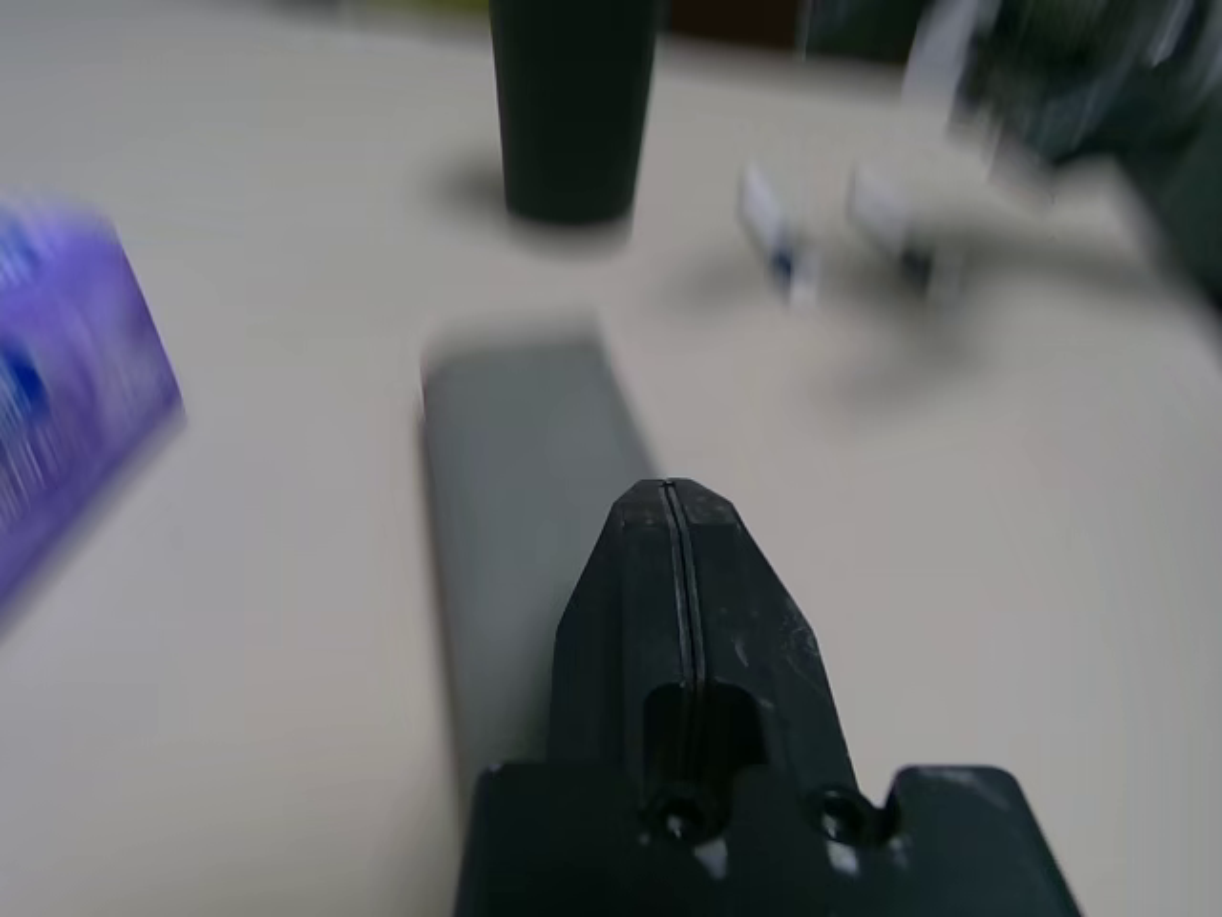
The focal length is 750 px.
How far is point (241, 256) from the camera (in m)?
0.311
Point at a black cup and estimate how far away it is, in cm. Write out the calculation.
Location: (575, 58)
Endpoints: (501, 112), (646, 112)
Span in the image = 646 − 501 = 145 px
Real span ≈ 6.5 cm
Distance = focal length × real span ÷ span in the image = 750 × 6.5 ÷ 145 = 33.6 cm
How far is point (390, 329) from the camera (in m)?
0.279
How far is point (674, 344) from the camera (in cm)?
28.2
